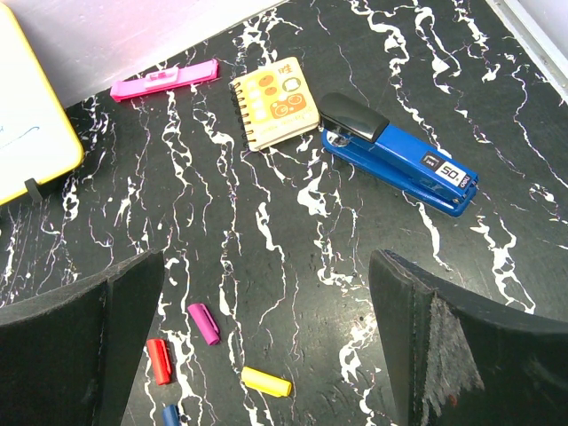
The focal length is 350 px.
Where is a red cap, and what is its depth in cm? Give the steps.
Pixel: (156, 345)
Opposite edges: (155, 339), (165, 383)
Apparent span = sqrt((165 - 155)^2 + (383 - 339)^2) = 45 px
Real span: about 4.0 cm
Depth = focal length * real span / apparent span = 350 * 4.0 / 45 = 31.1 cm
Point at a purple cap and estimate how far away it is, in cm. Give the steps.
Pixel: (200, 314)
Opposite edges: (194, 304), (217, 343)
Apparent span = sqrt((217 - 194)^2 + (343 - 304)^2) = 45 px
Real span: about 4.2 cm
Depth = focal length * real span / apparent span = 350 * 4.2 / 45 = 32.7 cm
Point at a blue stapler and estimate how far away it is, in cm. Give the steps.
Pixel: (358, 135)
Opposite edges: (320, 114), (472, 196)
Apparent span = sqrt((472 - 320)^2 + (196 - 114)^2) = 173 px
Real span: about 14.5 cm
Depth = focal length * real span / apparent span = 350 * 14.5 / 173 = 29.3 cm
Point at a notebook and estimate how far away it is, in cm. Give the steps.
Pixel: (272, 97)
Opposite edges: (241, 116), (308, 89)
Apparent span = sqrt((308 - 241)^2 + (116 - 89)^2) = 72 px
Real span: about 8.0 cm
Depth = focal length * real span / apparent span = 350 * 8.0 / 72 = 38.9 cm
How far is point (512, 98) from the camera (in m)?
0.315
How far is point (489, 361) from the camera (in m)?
0.066
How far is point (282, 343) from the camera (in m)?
0.299
